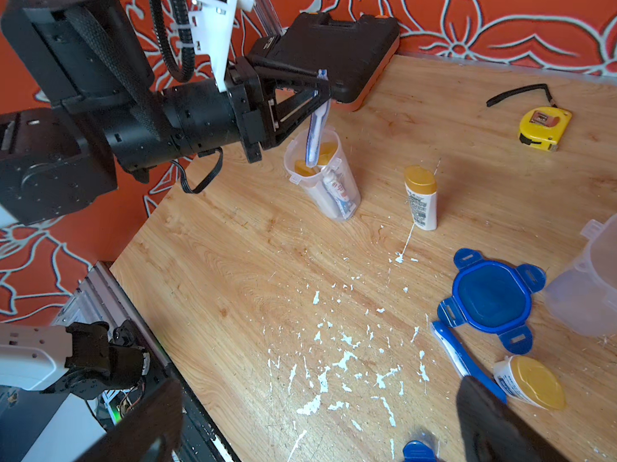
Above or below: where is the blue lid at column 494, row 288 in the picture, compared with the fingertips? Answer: In the picture, the blue lid at column 494, row 288 is above the fingertips.
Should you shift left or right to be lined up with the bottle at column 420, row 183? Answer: Going by the photo, right.
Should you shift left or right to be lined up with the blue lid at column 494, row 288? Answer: Going by the photo, right.
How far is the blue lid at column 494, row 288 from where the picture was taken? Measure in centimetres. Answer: Depth: 35.9 cm.
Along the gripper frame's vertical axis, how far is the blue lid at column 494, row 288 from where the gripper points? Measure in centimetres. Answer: You'd move 13.4 cm down.
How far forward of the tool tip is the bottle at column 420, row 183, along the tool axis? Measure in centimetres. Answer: 25.4 cm along the approach axis.
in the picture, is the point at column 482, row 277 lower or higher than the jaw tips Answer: The point at column 482, row 277 is higher in the picture.
